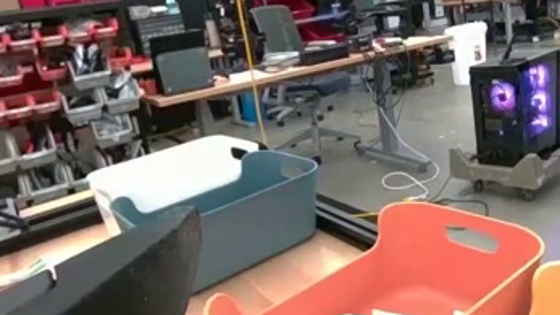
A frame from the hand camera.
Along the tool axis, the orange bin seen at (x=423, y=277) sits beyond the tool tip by 28 centimetres.
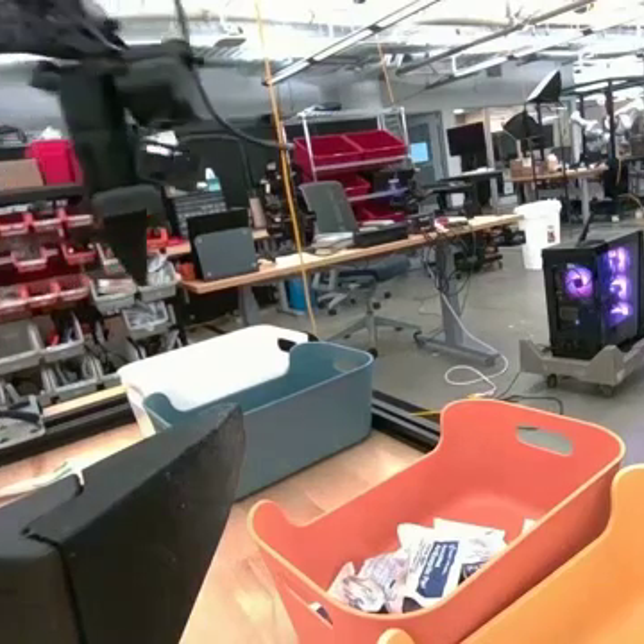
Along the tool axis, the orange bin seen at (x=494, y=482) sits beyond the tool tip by 27 centimetres.
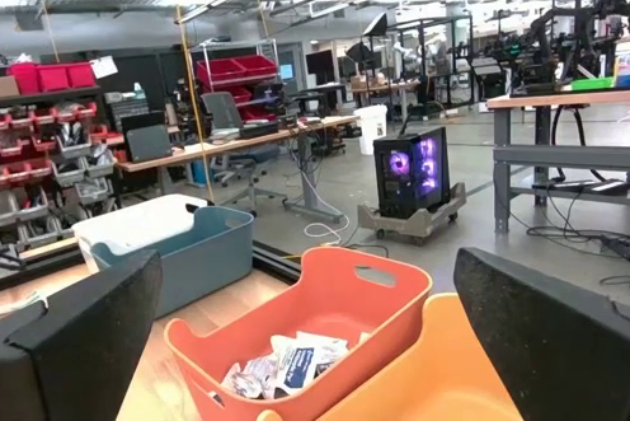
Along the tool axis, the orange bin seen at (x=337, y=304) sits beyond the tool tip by 28 centimetres.
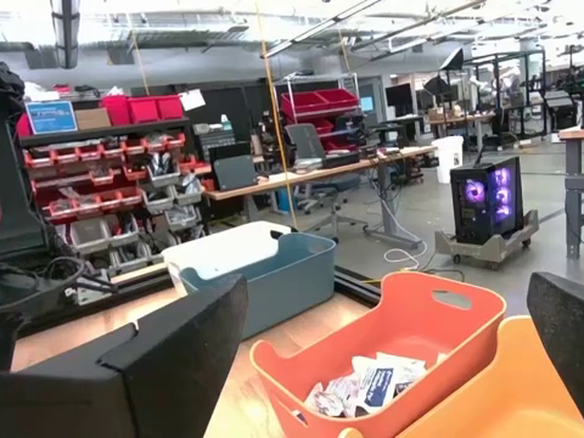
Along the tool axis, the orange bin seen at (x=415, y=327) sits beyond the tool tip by 27 centimetres.
